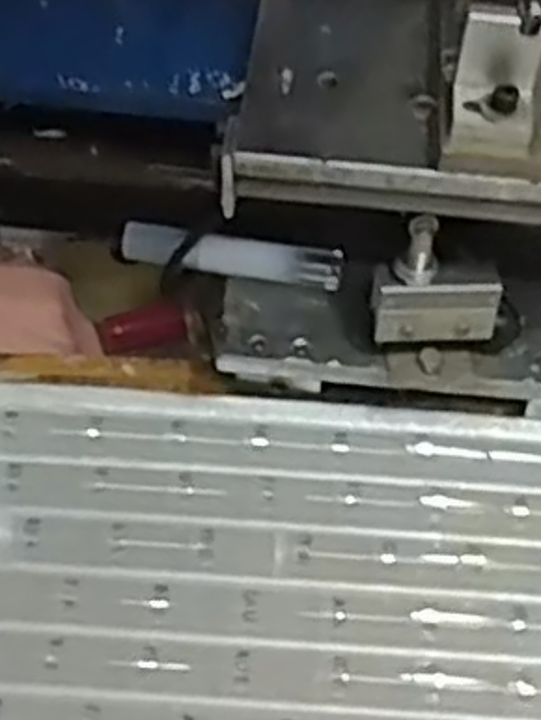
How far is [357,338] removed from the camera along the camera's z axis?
1.678ft

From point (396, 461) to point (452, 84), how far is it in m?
0.171

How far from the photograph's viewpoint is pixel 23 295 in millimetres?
621

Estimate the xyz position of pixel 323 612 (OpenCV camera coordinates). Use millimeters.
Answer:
(22, 106, 454)

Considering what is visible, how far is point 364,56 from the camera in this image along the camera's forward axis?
1.548 ft

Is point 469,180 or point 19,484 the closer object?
point 469,180

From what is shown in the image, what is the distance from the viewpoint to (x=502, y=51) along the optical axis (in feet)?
1.400

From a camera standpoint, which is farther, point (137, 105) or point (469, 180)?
point (137, 105)

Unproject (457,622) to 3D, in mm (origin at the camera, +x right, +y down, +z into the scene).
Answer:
(78, 110, 454)

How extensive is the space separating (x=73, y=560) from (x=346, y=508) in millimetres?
121

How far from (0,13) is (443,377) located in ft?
0.872

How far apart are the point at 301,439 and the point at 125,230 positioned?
0.133 metres

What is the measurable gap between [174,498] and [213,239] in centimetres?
12.8

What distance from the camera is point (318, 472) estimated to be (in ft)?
1.628

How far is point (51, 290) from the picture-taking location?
62.8 centimetres

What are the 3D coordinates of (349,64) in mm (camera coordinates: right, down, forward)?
(34, -127, 468)

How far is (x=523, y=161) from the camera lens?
422mm

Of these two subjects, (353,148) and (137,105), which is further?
(137,105)

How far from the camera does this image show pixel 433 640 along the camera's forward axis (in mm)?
447

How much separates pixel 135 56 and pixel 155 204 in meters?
0.070

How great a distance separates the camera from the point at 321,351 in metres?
0.509
